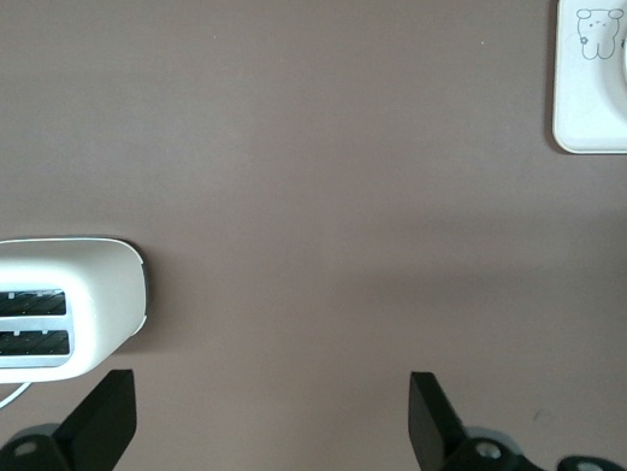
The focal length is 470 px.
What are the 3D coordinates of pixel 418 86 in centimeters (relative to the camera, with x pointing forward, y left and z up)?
(60.2, -13.5, 19.4)

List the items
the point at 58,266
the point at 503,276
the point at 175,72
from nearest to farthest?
the point at 58,266 → the point at 175,72 → the point at 503,276

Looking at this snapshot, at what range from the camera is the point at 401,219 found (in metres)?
0.62

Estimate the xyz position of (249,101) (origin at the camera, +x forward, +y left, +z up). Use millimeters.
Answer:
(597, 83, 173)

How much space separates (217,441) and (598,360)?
1.776 ft

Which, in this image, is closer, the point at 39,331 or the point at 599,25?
the point at 39,331

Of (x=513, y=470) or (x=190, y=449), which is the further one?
(x=190, y=449)

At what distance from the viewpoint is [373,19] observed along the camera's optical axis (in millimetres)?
590

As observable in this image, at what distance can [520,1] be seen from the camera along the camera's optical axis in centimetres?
59.4

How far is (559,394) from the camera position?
660mm

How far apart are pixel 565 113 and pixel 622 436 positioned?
0.46m

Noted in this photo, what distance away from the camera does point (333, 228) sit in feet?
2.04

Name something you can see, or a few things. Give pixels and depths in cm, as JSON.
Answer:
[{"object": "toaster", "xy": [34, 308], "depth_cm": 50.2}]

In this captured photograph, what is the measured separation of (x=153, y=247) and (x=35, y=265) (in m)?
0.16

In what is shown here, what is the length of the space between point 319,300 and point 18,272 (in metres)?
0.35

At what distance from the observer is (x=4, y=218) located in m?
0.60

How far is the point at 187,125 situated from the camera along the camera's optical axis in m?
0.60

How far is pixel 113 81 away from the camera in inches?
23.14
